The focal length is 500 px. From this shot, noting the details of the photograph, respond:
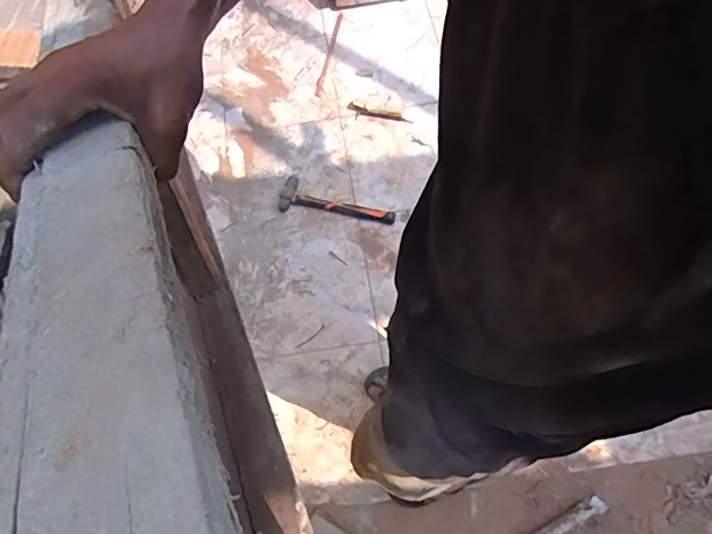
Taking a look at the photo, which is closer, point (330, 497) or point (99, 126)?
point (99, 126)

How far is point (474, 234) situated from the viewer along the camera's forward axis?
37.6 centimetres

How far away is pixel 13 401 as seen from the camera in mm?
178

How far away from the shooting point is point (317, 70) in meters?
1.840

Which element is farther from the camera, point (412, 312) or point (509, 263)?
point (412, 312)

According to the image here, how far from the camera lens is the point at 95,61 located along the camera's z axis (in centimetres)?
29.7

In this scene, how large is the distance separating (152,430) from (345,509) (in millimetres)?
1202

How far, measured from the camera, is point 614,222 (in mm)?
212

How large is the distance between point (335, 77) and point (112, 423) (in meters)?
1.817

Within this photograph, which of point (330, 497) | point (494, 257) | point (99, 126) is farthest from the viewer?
point (330, 497)

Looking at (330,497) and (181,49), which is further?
(330,497)

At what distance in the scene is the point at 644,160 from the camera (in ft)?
0.609

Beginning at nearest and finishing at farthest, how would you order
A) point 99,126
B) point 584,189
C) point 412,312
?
point 584,189 → point 99,126 → point 412,312

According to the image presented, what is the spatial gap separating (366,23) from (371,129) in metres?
0.542

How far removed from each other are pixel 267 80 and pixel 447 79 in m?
1.644

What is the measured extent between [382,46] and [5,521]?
1.965 metres

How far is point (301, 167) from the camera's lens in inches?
65.42

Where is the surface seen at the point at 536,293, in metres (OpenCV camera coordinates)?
(0.111, 0.016, 0.314)

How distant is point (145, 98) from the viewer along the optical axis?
315 millimetres

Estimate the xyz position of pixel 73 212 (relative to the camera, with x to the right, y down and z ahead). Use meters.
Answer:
(-0.145, -0.028, 0.253)

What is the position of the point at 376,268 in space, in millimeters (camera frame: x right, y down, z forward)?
(59, 6, 1492)

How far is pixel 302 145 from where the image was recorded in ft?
5.600

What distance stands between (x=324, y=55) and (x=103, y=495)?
1.927 m
